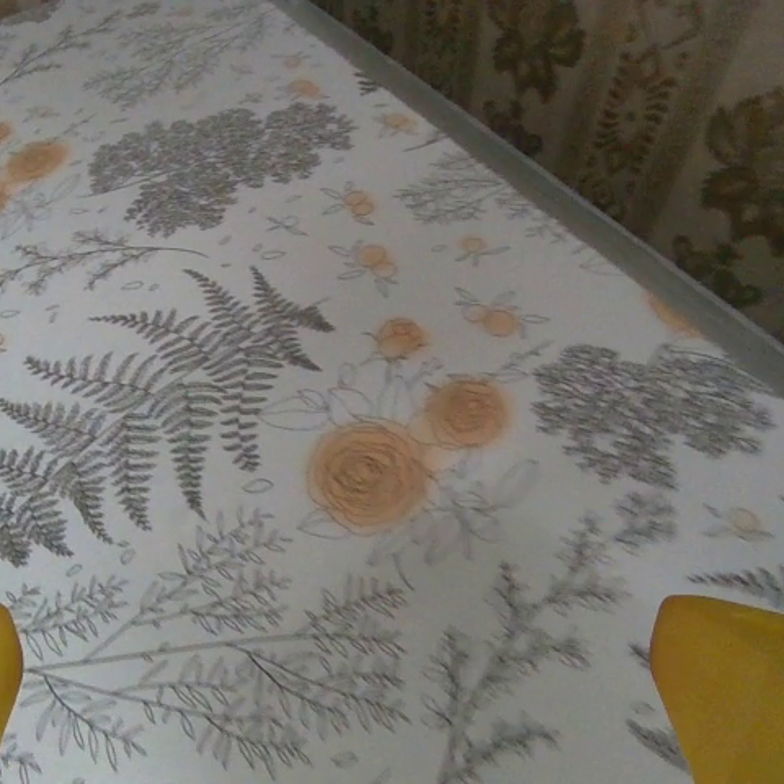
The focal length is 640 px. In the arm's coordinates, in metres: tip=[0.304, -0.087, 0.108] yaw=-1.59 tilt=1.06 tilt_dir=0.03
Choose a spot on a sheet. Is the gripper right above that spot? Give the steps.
Sheet: at (332, 474)
Where the gripper would land: (363, 729)
Offset right in the picture ≈ -0.006 m
Offset up in the picture ≈ 0.076 m
Picture right, in the arm's axes = (cos(yaw), sin(yaw)) = (cos(-1.59), sin(-1.59)) = (-0.019, -1.000)
Picture up, in the arm's axes = (-sin(yaw), cos(yaw)) = (1.000, -0.019)
Move = offset right · picture right + offset up · picture up = -0.006 · (-0.019, -1.000) + 0.076 · (1.000, -0.019) = (0.076, 0.005) m
Goal = tip + move = (0.304, -0.087) + (0.076, 0.005) = (0.380, -0.082) m
Length of the move = √(0.076² + 0.005²) = 0.076 m
Lined up (within 0.02 m)? 0.076 ≥ 0.02, so no
